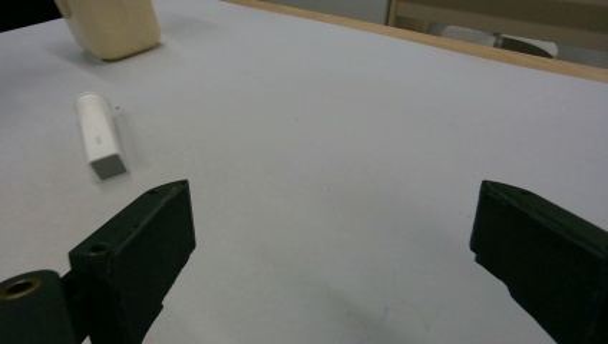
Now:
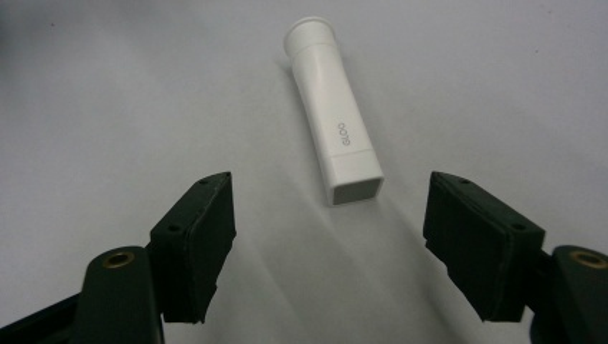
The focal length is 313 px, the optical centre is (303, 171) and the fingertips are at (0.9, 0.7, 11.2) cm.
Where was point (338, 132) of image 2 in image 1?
[95, 140]
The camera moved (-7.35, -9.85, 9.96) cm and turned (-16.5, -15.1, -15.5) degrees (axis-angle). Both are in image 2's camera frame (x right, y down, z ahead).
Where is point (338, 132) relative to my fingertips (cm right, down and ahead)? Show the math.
In image 1: (95, 140)
Lens distortion: small
Corrected for the turn = (95, 140) rotated by (16.5, 15.1, 15.5) degrees = (211, 11)
Disparity in x = 211 - 338 = -127 px
Pixels from centre = 211 - 303 = -92 px
Depth = (focal length × move right - pixels from centre × move ahead) / disparity = (313 × (-7.35) - (-92) × 9.96) / (-127) = (-2300.55 - (-916.32)) / (-127) = -1384.23 / (-127) = 10.9 cm
Right of the camera = (x - centre x) × depth / focal length = (338 - 303) × 10.9 / 313 = 1.2 cm
Down from the camera = (y - centre y) × depth / focal length = (132 - 171) × 10.9 / 313 = -1.4 cm
Offset = (right, down, depth) - fingertips = (1.2, -1.4, 10.9) - (0.9, 0.7, 11.2) = (0.3, -2.1, -0.3) cm
Would the fingertips close on that exact spot? no
